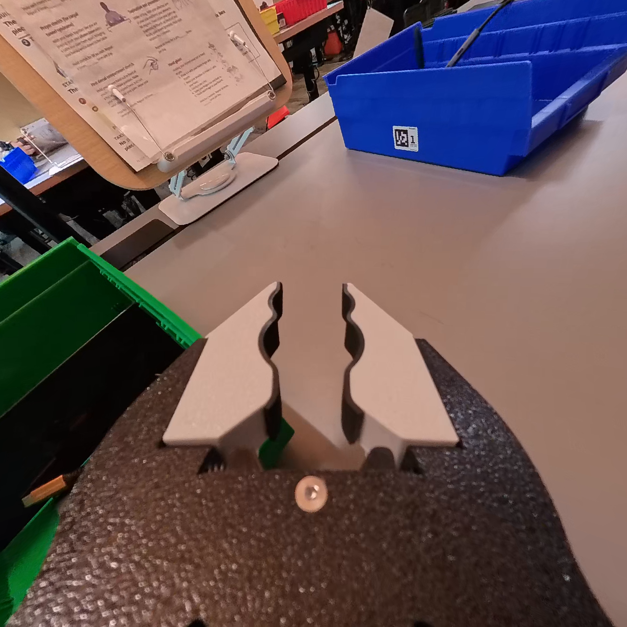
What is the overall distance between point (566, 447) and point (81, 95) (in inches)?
21.61

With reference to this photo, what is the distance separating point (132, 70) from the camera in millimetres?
327

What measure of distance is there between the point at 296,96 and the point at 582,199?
4.437 metres

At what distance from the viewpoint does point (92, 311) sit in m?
0.296

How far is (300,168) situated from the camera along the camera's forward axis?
46.4 centimetres

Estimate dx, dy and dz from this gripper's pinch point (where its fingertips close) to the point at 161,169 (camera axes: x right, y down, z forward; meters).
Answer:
(-0.202, -0.177, 0.197)

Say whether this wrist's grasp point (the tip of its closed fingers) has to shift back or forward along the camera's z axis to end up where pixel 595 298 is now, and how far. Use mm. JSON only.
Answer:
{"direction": "forward", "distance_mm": 36}

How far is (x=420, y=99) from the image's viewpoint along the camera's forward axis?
0.303 m

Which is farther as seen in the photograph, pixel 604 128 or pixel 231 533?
pixel 604 128

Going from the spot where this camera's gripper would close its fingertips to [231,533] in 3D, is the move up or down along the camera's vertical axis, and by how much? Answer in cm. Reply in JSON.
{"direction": "down", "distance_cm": 5.2}

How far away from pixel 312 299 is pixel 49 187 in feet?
5.041

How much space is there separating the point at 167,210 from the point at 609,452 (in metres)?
0.630

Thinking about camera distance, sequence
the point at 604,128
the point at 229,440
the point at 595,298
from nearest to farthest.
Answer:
the point at 229,440 < the point at 595,298 < the point at 604,128

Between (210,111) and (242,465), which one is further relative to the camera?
(210,111)

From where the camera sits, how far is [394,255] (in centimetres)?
27.3

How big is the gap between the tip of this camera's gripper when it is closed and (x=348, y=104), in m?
0.379

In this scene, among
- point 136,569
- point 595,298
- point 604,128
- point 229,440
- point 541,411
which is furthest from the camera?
point 604,128

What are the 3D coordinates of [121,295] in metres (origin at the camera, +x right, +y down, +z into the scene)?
(-0.223, -0.021, 0.306)

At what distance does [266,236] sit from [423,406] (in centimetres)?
33.2

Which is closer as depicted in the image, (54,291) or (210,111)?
(54,291)

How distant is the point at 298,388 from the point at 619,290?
245mm

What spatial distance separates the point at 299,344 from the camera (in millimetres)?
237

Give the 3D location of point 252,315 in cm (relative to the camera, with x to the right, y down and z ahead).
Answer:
(-2.5, 0.1, 10.7)

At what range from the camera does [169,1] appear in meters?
0.342

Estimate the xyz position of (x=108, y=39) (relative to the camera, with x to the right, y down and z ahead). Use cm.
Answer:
(-24.5, -32.8, 31.4)

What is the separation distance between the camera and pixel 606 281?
0.638ft

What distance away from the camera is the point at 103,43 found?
1.024ft
